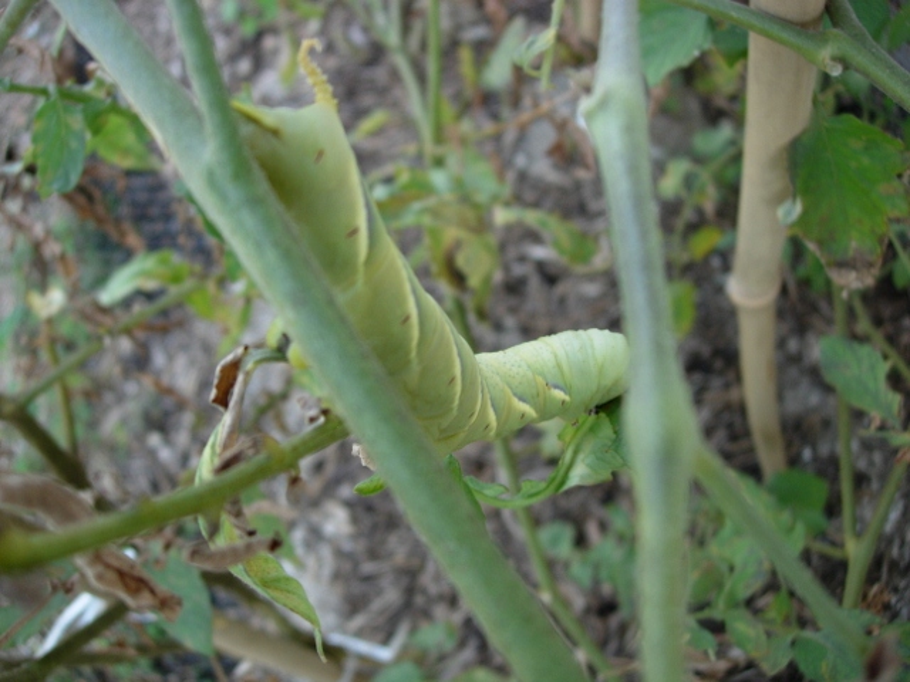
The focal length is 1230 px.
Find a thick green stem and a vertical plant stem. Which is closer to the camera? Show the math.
Thick green stem: at (870, 539), depth ≈ 34.6 cm
Vertical plant stem: at (843, 436), depth ≈ 39.5 cm
Comparison: 34.6 < 39.5
Answer: thick green stem
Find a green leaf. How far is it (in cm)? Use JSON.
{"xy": [59, 145], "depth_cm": 33.3}
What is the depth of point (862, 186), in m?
0.319
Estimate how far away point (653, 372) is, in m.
0.197
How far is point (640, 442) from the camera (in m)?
0.196
